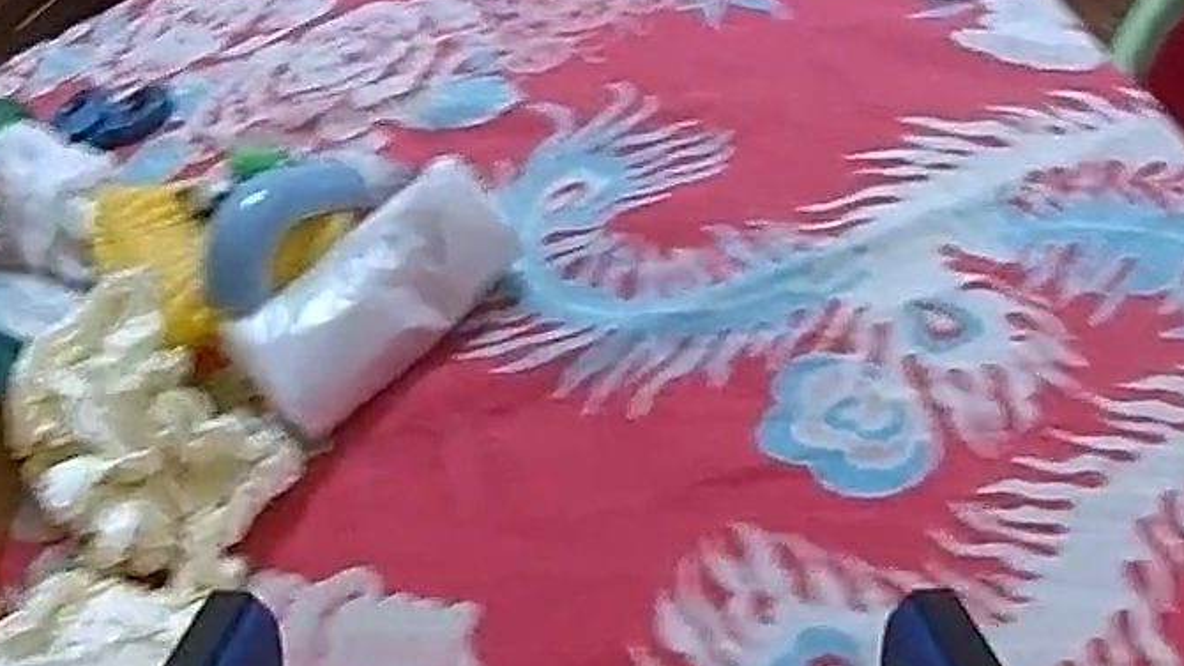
Question: How wide is the white tissue wad near (371,308), for grasping purposes? Reply in plain English.
Answer: The white tissue wad near (371,308): about 3.3 centimetres.

Question: What would a ruler say the white tissue wad near (371,308) is, lengthwise? Reply in plain English.
Answer: It comes to about 7.0 centimetres.

